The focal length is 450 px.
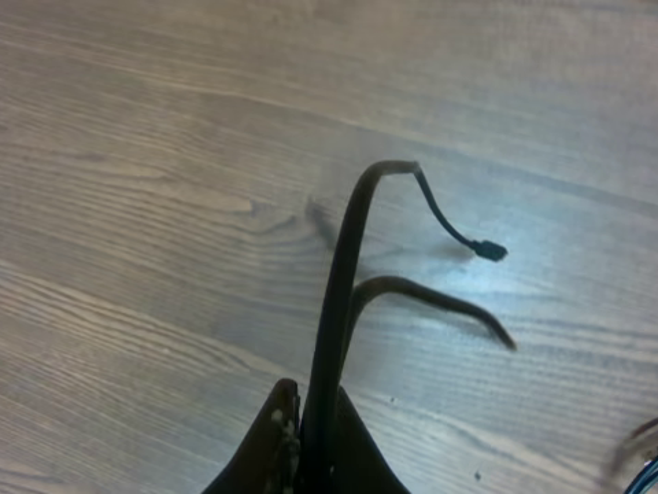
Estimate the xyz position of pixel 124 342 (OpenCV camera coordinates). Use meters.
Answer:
(-0.182, 0.084, 0.388)

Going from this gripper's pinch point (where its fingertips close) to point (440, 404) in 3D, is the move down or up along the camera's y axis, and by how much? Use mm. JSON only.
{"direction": "down", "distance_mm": 93}

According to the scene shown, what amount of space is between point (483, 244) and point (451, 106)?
0.119m

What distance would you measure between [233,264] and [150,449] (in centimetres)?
17.7

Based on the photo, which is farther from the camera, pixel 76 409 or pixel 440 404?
pixel 76 409

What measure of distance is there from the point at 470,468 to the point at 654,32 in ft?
1.259

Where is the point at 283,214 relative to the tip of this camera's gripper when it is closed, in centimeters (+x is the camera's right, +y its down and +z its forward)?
(-3.6, -6.2, 28.7)

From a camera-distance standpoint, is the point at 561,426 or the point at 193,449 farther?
the point at 193,449

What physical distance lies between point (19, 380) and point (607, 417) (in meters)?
0.502

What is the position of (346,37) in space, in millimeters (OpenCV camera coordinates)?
(15, -183, 389)

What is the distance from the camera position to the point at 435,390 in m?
0.363

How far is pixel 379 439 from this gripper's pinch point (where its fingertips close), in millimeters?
299

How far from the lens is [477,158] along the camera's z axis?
372mm

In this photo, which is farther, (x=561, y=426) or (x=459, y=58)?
(x=459, y=58)

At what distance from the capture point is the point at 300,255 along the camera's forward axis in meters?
0.379

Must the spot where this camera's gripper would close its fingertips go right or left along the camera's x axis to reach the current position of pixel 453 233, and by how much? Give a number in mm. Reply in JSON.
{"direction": "right", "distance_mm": 105}

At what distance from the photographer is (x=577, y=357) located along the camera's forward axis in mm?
356

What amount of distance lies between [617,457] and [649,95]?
0.947 feet

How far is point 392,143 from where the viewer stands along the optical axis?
379mm

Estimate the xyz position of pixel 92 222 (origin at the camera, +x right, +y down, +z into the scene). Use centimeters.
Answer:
(-21.5, -2.2, 39.7)

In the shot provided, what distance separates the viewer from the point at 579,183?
0.364 meters

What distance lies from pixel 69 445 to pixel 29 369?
0.077 meters

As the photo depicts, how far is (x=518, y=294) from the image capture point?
1.189 feet

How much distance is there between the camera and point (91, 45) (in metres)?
0.409

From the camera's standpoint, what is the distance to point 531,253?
36.3 centimetres
